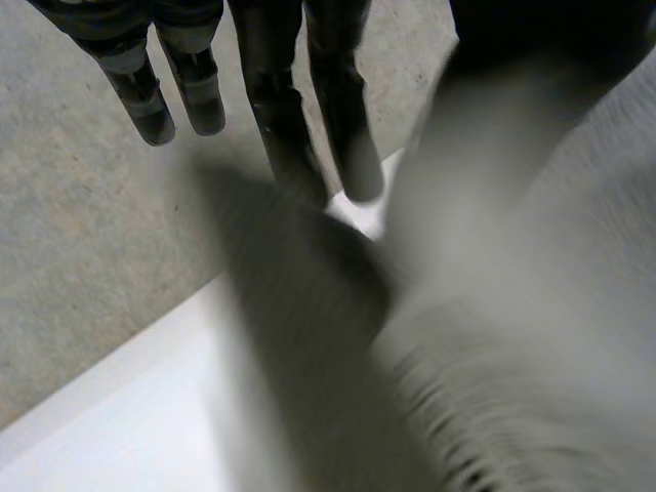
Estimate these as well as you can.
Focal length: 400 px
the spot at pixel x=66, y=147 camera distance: 43.6 cm.
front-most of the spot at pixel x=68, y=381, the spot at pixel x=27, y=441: The spot at pixel x=27, y=441.
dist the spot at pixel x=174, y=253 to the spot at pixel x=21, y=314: 17.0 cm.
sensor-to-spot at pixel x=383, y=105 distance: 61.0 cm.
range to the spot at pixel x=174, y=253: 49.5 cm.
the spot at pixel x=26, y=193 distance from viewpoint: 42.4 cm.
